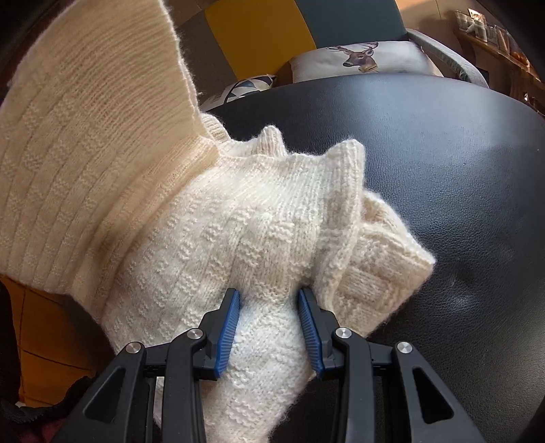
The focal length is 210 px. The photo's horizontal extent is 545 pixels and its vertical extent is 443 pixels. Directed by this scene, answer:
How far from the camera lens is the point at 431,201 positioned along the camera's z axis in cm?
12.8

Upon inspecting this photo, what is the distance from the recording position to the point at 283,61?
61.9 cm

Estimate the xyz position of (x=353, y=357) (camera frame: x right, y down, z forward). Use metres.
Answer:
(0.030, 0.042, 0.061)

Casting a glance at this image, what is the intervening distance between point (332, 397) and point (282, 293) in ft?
0.261

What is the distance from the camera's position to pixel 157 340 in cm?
11.6

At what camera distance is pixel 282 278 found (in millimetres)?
112

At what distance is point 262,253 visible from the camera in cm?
11.7

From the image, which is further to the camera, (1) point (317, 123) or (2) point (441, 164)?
(1) point (317, 123)

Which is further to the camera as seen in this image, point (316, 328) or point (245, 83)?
point (245, 83)

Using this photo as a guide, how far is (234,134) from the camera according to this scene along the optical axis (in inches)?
11.69

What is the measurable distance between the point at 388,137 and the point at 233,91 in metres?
0.674

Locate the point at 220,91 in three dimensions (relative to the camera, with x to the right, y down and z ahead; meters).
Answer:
(-0.205, -0.626, 0.719)

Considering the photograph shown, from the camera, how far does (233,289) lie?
0.375 feet

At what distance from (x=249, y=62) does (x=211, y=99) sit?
23.8cm

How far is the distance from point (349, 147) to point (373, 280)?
8.9cm

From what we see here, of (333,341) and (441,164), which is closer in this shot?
(333,341)

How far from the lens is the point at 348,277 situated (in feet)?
0.339

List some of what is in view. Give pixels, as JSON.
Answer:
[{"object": "cream knitted sweater", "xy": [237, 231]}]
